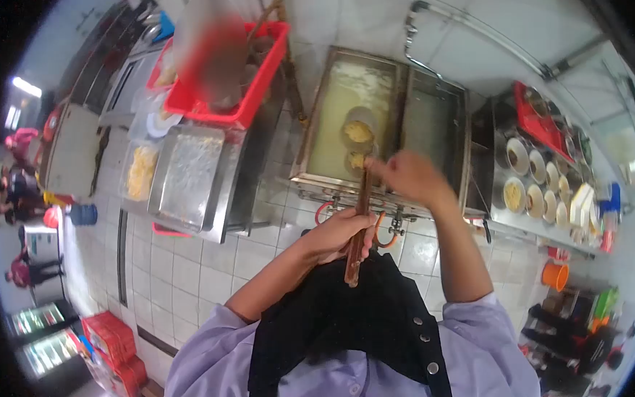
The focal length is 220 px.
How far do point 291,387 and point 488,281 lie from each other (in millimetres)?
377

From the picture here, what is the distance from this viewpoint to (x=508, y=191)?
2.206 feet

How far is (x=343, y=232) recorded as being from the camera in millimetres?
370

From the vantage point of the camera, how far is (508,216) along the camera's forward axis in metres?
0.68

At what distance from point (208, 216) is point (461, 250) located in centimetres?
74.0

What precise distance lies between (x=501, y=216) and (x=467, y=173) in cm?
25.9

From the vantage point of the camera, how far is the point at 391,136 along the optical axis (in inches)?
29.50

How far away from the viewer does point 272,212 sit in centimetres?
157.8

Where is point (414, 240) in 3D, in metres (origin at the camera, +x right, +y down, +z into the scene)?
(0.707, 0.305, 1.502)

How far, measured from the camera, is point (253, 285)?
38.2 centimetres

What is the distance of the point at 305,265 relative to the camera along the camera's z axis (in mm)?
373

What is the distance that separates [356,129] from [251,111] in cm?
37.2

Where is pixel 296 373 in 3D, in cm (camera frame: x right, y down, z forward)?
(-2.5, 18.1, 18.0)

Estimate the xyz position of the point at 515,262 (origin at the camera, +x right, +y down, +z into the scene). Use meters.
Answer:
(1.703, 0.537, 1.284)

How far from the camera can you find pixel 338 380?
16.6 cm

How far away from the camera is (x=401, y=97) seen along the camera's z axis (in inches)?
30.05
